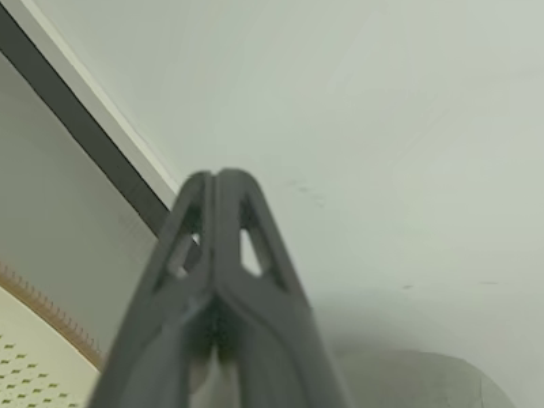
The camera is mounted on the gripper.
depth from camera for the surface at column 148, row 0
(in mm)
609 mm
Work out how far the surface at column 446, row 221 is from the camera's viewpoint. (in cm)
76.7 cm
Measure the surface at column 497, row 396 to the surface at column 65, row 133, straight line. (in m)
0.553 m
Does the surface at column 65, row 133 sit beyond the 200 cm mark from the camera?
No
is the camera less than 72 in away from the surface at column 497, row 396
Yes
